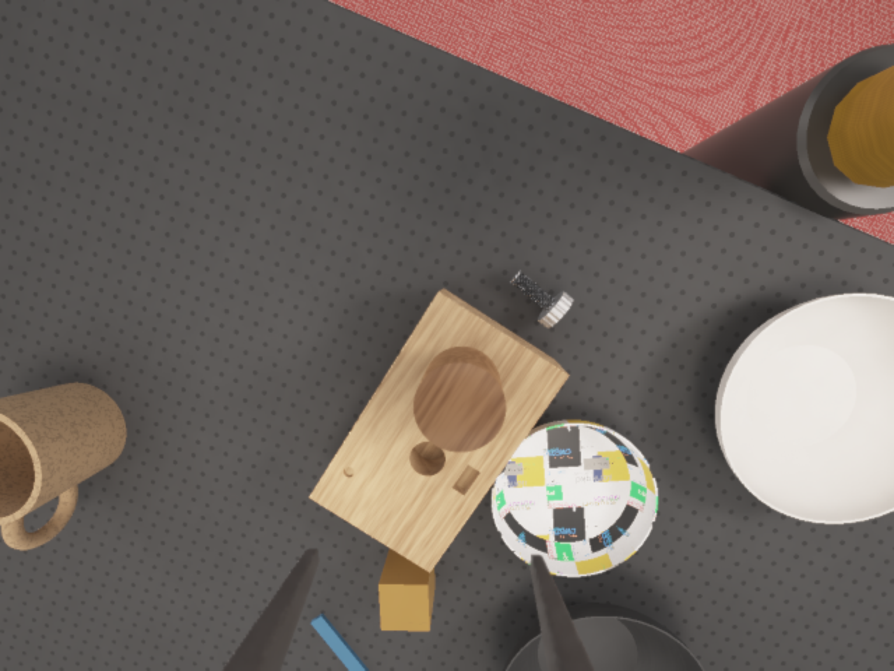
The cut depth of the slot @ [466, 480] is 0.7 cm.
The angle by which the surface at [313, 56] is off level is 0 degrees.
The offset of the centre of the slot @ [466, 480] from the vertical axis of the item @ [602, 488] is 7.1 cm.
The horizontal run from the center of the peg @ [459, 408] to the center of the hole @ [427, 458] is 5.0 cm.
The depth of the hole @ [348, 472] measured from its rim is 0.3 cm.
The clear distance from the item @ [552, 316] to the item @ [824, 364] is 9.6 cm.
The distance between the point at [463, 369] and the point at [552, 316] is 8.8 cm.
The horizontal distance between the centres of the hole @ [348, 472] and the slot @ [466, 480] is 7.0 cm.
